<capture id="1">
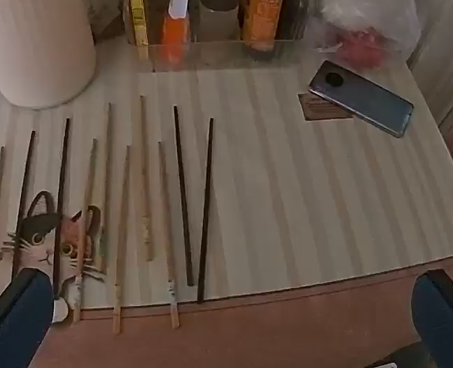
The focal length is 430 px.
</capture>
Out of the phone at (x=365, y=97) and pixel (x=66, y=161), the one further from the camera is the phone at (x=365, y=97).
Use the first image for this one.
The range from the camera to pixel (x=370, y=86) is 59.5 cm.
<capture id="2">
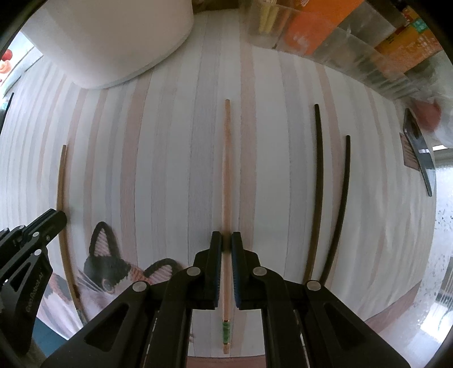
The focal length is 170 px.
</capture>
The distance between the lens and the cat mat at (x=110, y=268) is 12.3 cm.
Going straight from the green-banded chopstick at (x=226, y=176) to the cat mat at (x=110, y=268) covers 13.6 cm.
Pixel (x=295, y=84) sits 12.7 cm from the camera.
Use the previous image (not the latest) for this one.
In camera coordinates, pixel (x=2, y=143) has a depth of 50.3 cm.
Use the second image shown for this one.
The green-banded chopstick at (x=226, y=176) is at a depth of 12.8 cm.
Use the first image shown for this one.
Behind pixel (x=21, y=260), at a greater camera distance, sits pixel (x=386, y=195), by 8.4 cm.
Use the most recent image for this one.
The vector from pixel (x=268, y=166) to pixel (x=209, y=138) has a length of 4.9 cm.
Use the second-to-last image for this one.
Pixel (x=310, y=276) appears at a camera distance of 46.3 cm.
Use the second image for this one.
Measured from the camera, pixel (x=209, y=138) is 12.5 cm away.
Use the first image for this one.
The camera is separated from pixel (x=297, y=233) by 48.7 cm.
